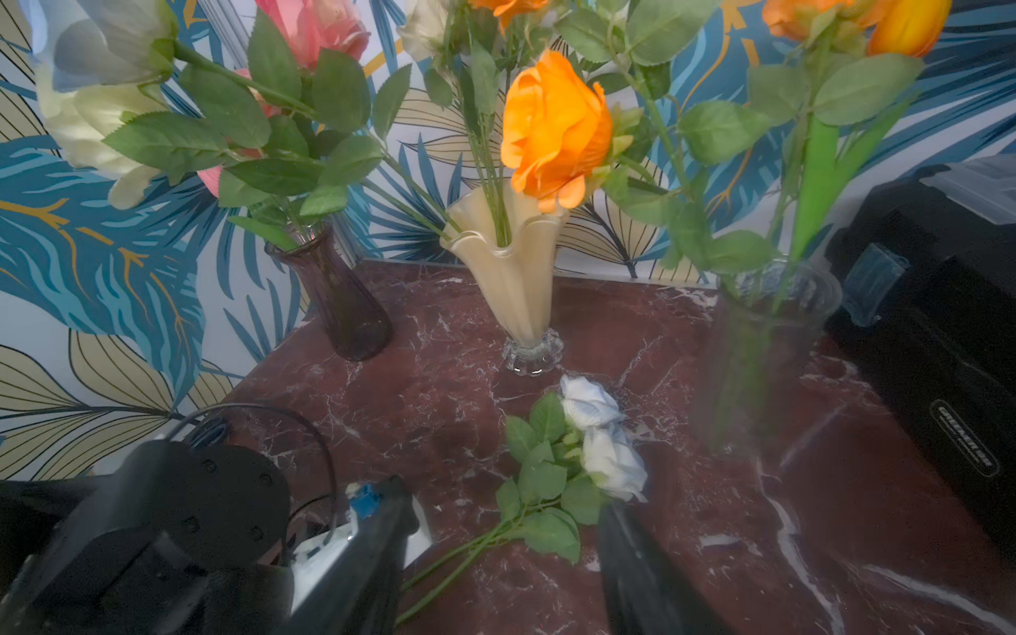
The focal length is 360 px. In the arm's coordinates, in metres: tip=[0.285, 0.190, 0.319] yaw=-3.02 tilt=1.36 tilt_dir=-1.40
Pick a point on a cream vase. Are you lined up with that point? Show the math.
Cream vase: at (513, 272)
Spot straight below the gripper: below the image
Gap right in the image: about -0.013 m
Gap up in the image: about 0.285 m
Image right, in the arm's axes = (cos(yaw), sin(yaw)) = (cos(-3.02), sin(-3.02)) = (-0.993, -0.121)
Image up, in the arm's axes = (-sin(yaw), cos(yaw)) = (0.121, -0.993)
Move = gap right * image right + gap up * image up = -0.013 * (-0.993, -0.121) + 0.285 * (0.121, -0.993) = (0.047, -0.281) m
Target = tip + move = (0.285, 0.190) + (0.047, -0.281) = (0.332, -0.091) m
Length of the move = sqrt(0.047^2 + (-0.281)^2) = 0.285 m
Lined up (within 0.02 m)? 0.285 >= 0.02, so no
